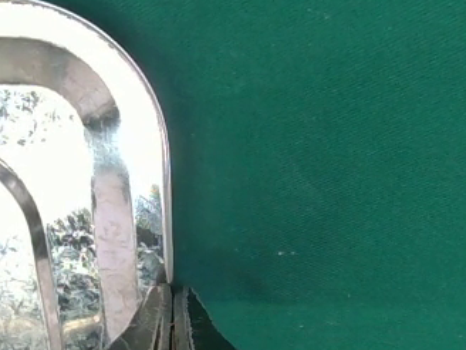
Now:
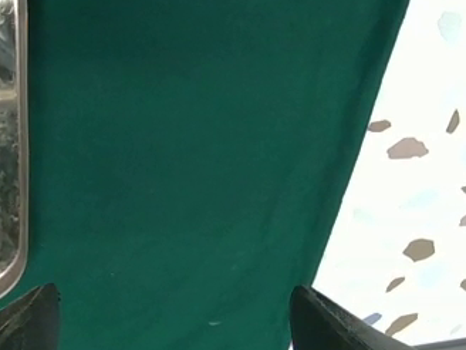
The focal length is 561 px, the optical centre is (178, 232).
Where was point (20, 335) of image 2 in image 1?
on the gripper
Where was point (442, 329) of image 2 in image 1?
out of view
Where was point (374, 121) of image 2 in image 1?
out of view
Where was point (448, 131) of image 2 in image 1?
out of view
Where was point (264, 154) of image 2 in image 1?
out of view
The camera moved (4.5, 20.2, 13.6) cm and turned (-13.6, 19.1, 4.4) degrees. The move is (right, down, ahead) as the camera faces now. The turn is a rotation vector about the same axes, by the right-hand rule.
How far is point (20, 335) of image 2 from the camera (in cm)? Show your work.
Match in image 1: it moves with the camera, so can't triangulate
Depth by eye ≈ 11.1 cm
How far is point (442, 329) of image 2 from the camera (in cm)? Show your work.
Match in image 1: out of view, so can't triangulate
Depth by eye ≈ 36.0 cm
